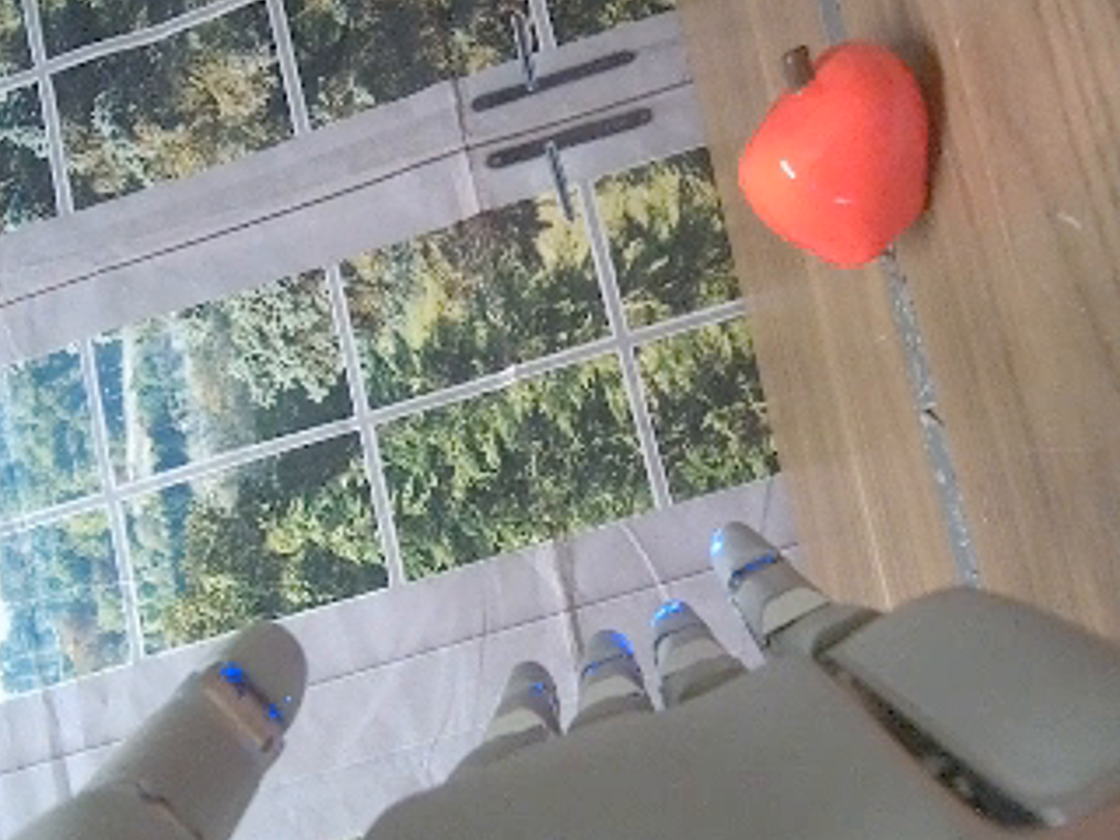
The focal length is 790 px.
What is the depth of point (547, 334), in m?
0.569
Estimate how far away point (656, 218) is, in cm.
57.0
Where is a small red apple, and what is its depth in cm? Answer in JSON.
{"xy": [838, 145], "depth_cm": 23.7}
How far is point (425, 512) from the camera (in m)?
0.564
